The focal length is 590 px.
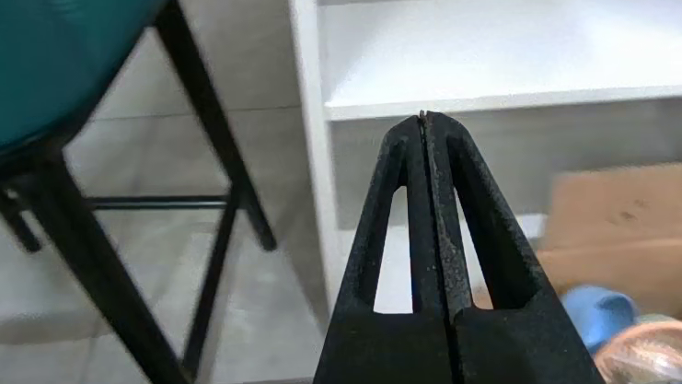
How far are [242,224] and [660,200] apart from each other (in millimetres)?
643

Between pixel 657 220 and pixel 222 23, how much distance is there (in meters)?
1.139

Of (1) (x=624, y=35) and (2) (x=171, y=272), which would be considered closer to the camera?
(1) (x=624, y=35)

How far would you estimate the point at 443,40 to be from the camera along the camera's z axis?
21.80 inches

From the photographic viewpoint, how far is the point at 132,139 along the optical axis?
1183 millimetres

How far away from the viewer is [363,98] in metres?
0.501

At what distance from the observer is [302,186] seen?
3.499 feet

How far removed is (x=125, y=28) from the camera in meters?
0.423

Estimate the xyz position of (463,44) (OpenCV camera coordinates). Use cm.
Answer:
(11.5, -13.8, 54.7)

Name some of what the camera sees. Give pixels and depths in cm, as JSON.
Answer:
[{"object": "white shelving", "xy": [578, 44], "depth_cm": 53.8}]

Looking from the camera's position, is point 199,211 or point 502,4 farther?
point 199,211

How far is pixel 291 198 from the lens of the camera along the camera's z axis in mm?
1044

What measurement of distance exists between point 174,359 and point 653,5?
1.945ft

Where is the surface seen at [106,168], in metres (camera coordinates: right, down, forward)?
(-0.431, -0.044, 1.128)

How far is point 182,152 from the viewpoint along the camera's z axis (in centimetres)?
114.9

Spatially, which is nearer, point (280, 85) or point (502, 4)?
point (502, 4)

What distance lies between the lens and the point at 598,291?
0.664 m

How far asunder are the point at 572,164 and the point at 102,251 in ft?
2.238
